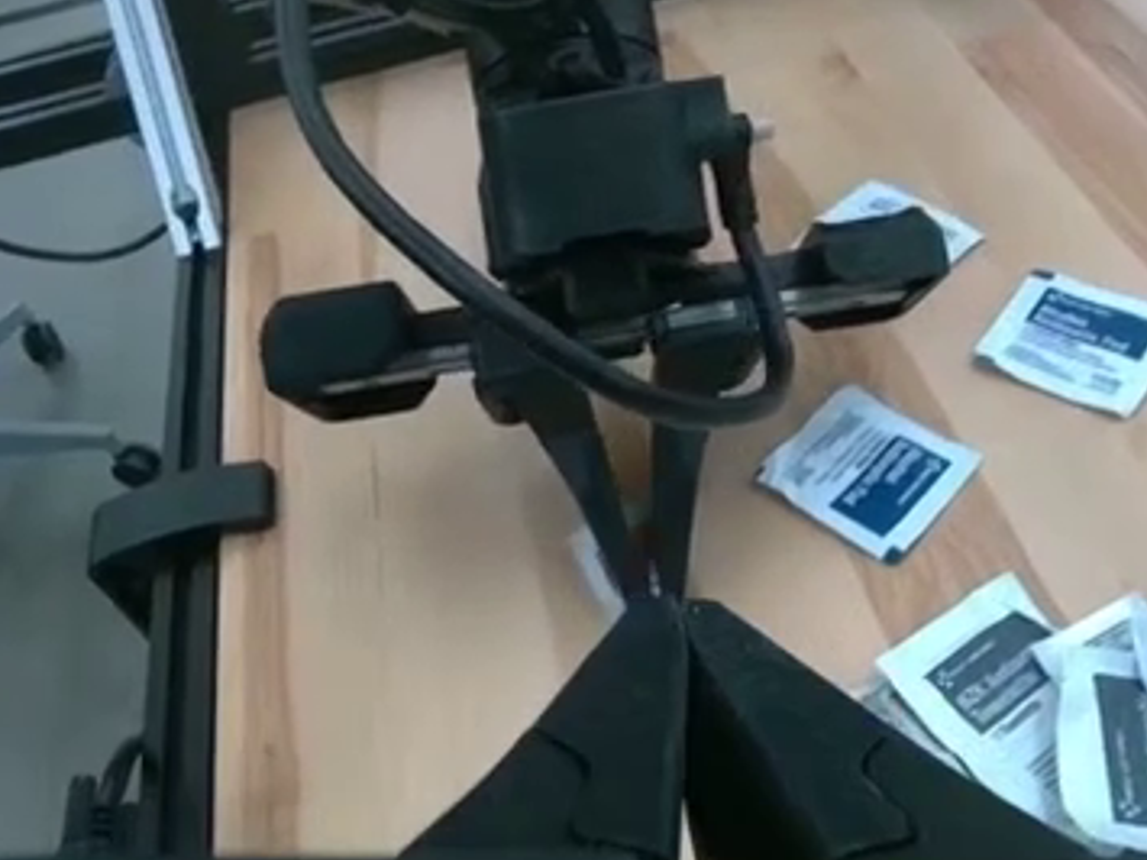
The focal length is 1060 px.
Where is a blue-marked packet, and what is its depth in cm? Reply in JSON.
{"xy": [870, 470], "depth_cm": 31.5}
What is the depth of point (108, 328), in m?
1.694
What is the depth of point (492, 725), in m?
0.285
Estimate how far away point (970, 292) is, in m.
0.354
